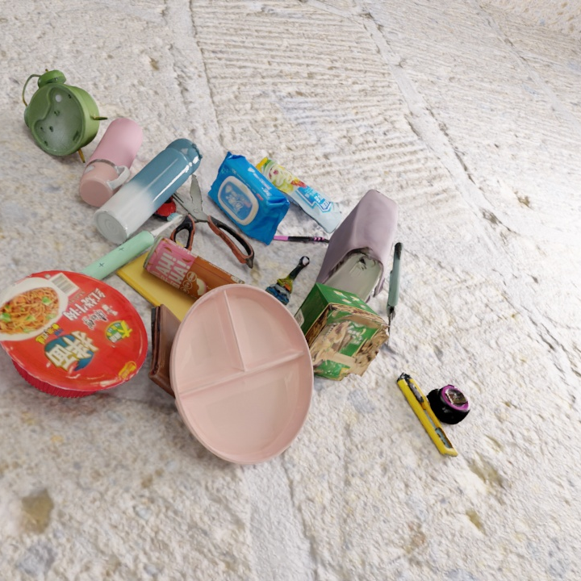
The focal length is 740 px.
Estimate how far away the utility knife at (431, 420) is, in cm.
111.8
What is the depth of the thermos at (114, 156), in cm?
121.8
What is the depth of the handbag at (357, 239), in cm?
123.1
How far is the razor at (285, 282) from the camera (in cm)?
123.1
